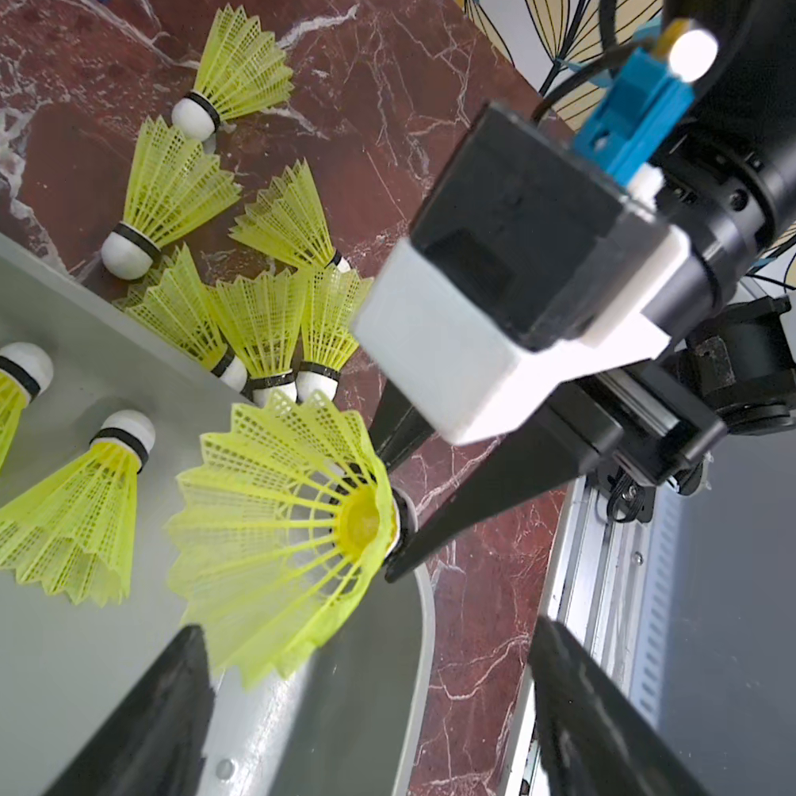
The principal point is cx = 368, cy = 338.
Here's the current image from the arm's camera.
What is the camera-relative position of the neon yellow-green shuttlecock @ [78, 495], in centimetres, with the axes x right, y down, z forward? (-12.5, 6.1, 22.8)
